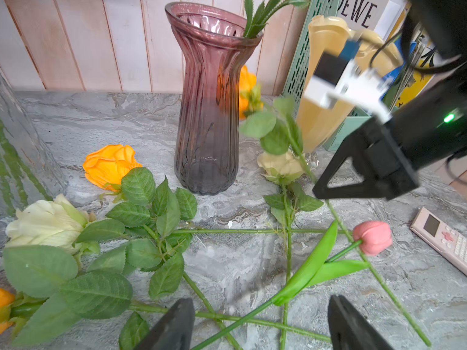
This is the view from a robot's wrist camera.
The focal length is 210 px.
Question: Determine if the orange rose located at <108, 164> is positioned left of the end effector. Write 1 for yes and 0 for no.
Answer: 1

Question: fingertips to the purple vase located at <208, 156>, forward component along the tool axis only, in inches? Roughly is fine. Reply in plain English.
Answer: In the gripper's forward direction, the gap from the tips to the purple vase located at <208, 156> measures 8 in.

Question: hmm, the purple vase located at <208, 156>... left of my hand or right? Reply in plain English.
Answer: With respect to the fingers, the purple vase located at <208, 156> is located on the left.

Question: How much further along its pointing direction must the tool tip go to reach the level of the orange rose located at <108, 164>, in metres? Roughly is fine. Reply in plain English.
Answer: In the gripper's forward direction, the gap from the tips to the orange rose located at <108, 164> measures 0.19 m.

